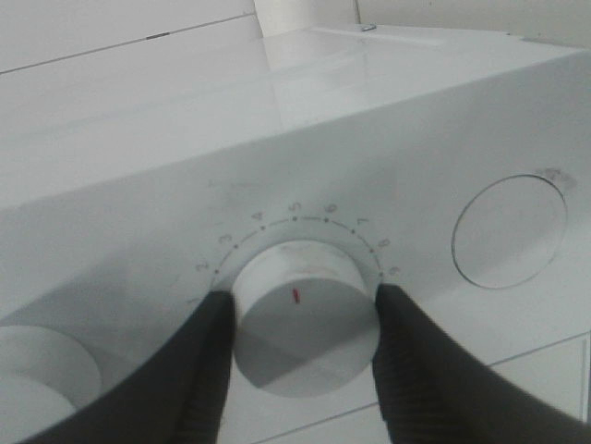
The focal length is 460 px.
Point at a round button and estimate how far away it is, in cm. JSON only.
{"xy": [510, 229], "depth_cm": 12.5}
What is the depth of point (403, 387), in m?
0.085
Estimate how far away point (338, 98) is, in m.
0.126
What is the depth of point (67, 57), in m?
0.635
